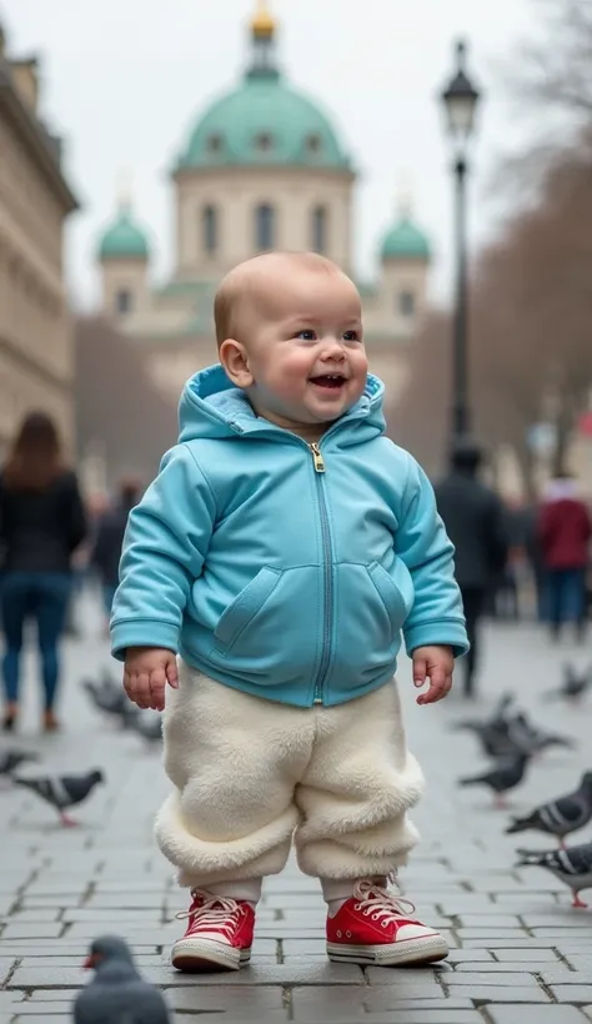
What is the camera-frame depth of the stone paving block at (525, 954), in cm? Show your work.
Edge pixels: (494, 955), (557, 955)
Real span across the line of sight ≈ 14.6 cm
Apparent span = 557 − 494 = 63 px
Focal length ≈ 3730 px
Depth = focal length × real span / apparent span = 3730 × 14.6 / 63 = 864.4 cm
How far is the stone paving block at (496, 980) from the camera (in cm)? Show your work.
Edge pixels: (441, 979), (537, 981)
Real span across the line of sight ≈ 20.8 cm
Apparent span = √((537 − 441)² + (981 − 979)²) = 96 px
Depth = focal length × real span / apparent span = 3730 × 20.8 / 96 = 808.2 cm
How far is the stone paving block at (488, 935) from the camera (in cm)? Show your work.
Edge pixels: (456, 936), (529, 937)
Real span across the line of sight ≈ 17.8 cm
Apparent span = √((529 − 456)² + (937 − 936)²) = 73 px
Depth = focal length × real span / apparent span = 3730 × 17.8 / 73 = 909.5 cm
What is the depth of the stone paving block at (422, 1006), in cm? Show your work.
Edge pixels: (364, 1004), (480, 1018)
Real span across the line of sight ≈ 23.8 cm
Apparent span = √((480 − 364)² + (1018 − 1004)²) = 117 px
Depth = focal length × real span / apparent span = 3730 × 23.8 / 117 = 758.8 cm
